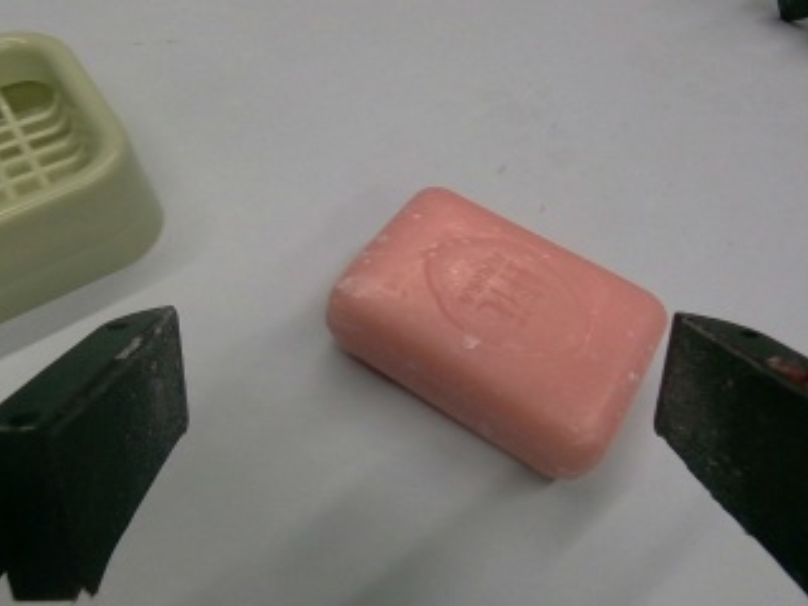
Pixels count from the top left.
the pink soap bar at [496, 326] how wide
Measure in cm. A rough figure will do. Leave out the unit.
5
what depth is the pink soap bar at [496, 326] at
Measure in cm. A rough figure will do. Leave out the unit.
13
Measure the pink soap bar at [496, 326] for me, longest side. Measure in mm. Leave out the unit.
73
